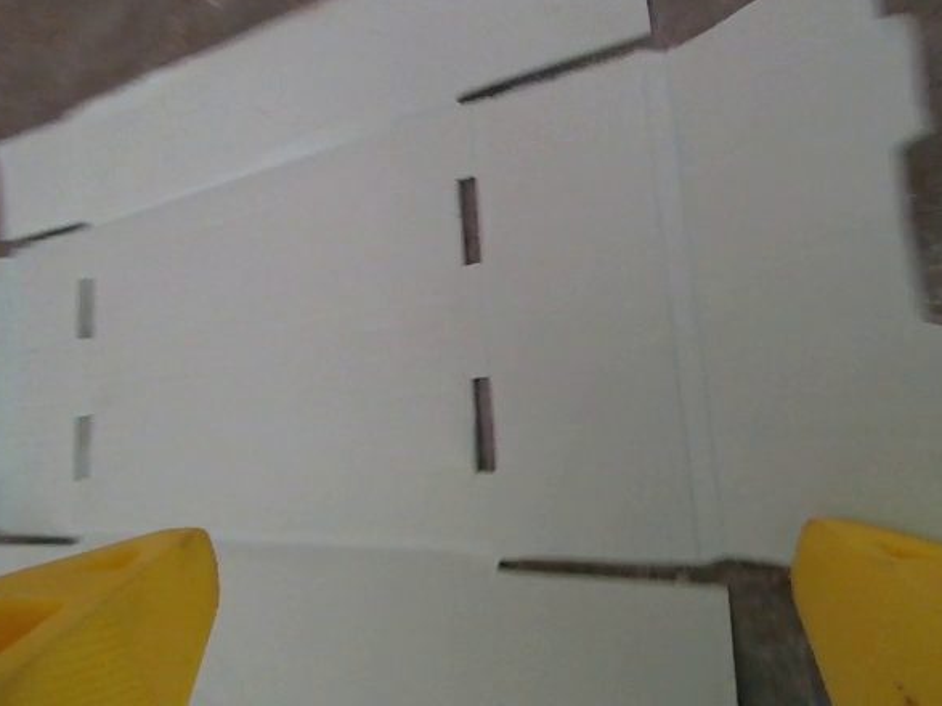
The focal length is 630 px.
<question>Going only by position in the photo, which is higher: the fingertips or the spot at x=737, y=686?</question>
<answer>the fingertips</answer>
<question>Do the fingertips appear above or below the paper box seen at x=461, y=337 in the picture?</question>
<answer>below</answer>
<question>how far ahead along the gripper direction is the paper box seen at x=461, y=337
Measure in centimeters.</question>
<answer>5.6</answer>
